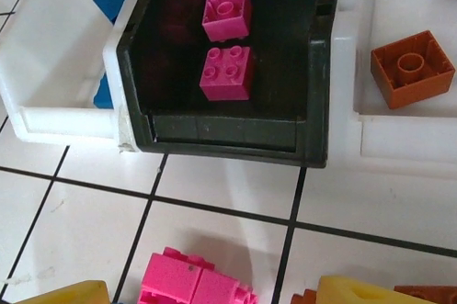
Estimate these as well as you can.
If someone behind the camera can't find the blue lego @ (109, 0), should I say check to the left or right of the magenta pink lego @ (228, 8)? left
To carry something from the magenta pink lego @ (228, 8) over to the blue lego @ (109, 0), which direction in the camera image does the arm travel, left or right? left
